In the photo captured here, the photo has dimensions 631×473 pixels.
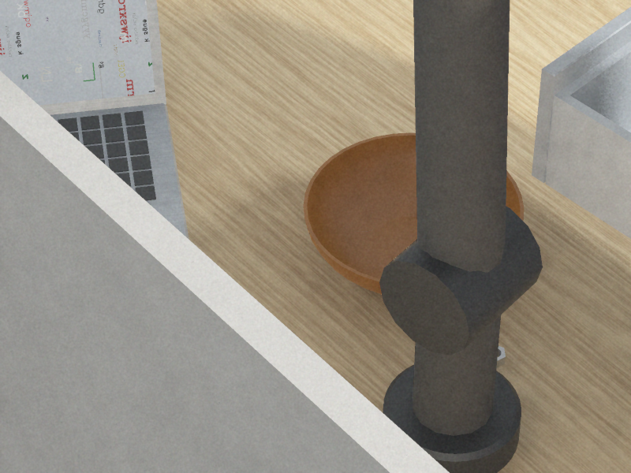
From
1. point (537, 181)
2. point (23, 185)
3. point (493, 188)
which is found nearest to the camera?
point (23, 185)

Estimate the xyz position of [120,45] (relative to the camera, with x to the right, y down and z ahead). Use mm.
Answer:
(-168, -164, 1913)

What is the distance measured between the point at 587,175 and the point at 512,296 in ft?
0.439

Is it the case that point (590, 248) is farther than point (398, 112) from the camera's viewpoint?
No

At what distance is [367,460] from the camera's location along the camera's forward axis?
98.6 centimetres

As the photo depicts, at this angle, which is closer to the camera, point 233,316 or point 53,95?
point 233,316

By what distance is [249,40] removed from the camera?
6.599ft

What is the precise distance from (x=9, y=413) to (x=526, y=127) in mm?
716

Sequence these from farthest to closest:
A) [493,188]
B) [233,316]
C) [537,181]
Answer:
[537,181] > [493,188] > [233,316]

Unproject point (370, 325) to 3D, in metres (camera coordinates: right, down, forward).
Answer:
(0.043, 0.070, 1.763)

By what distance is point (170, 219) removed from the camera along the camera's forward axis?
1.830 metres

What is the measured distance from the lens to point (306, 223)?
1.774 metres

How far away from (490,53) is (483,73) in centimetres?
1.6

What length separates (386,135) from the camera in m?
1.848

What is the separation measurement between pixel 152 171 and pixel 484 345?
0.412 metres

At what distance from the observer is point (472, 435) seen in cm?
163.7

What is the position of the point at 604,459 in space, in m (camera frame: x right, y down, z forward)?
(0.216, 0.167, 1.666)

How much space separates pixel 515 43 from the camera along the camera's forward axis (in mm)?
2009

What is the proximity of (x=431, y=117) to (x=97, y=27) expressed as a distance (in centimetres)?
54.9

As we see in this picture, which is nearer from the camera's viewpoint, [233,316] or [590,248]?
[233,316]

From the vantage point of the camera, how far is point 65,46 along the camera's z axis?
75.07 inches

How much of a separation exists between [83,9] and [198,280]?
882mm

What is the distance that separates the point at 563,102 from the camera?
1605mm
